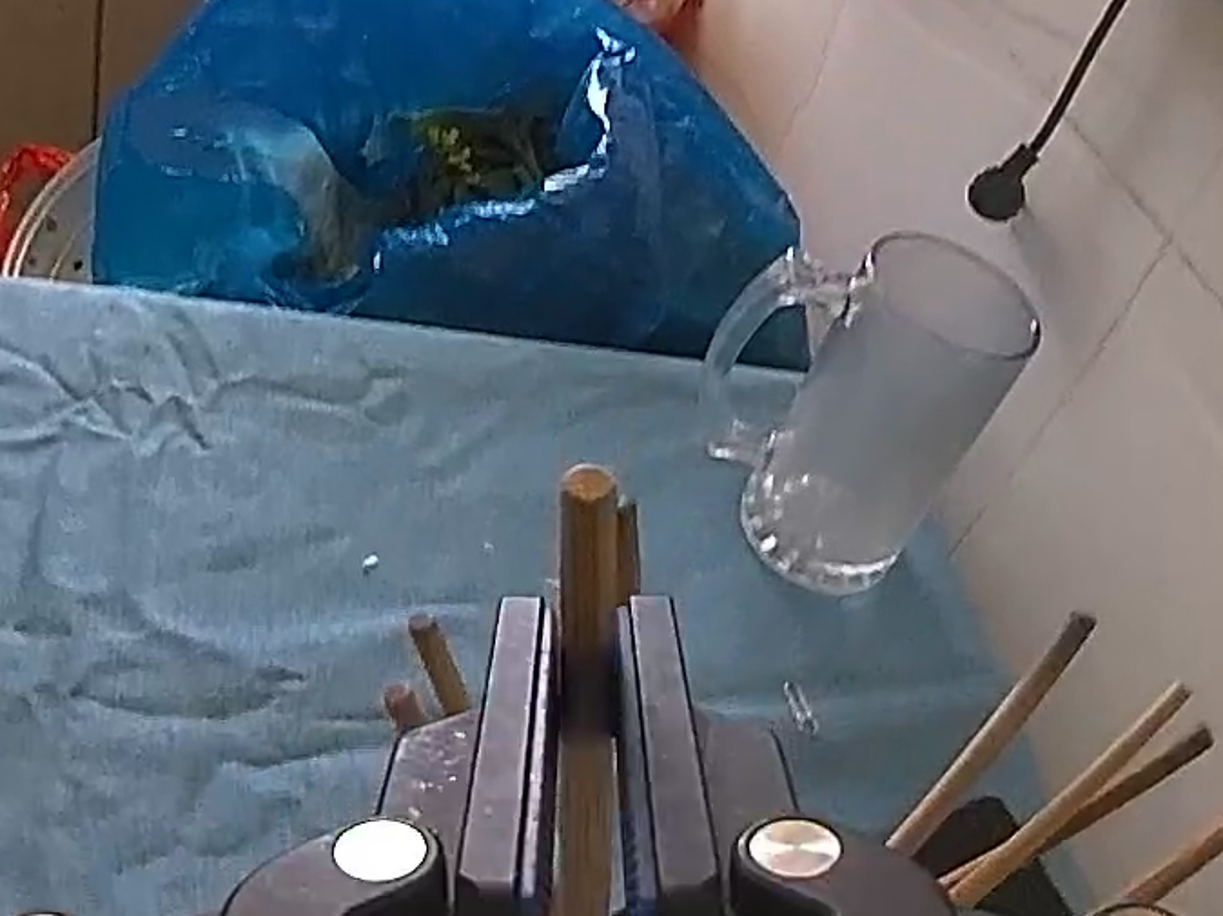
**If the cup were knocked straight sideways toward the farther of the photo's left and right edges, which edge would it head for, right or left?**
left

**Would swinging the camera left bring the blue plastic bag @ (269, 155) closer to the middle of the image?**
yes

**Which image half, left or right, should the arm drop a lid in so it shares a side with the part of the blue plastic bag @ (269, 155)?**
left

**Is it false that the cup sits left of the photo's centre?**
yes

